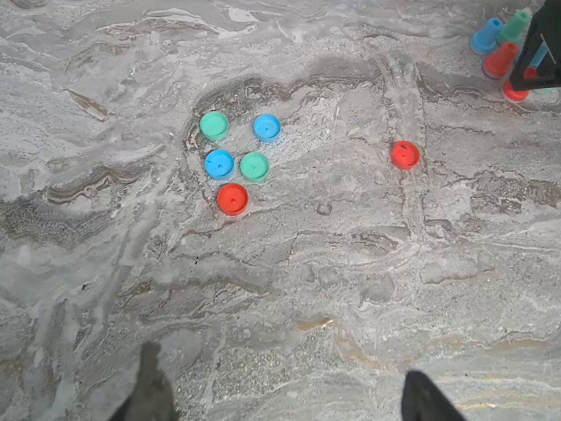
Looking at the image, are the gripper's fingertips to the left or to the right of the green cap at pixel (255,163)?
Right
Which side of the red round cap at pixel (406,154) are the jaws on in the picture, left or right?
Left
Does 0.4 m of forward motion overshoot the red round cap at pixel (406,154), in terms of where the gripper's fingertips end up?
Yes
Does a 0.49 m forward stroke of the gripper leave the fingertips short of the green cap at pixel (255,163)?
No
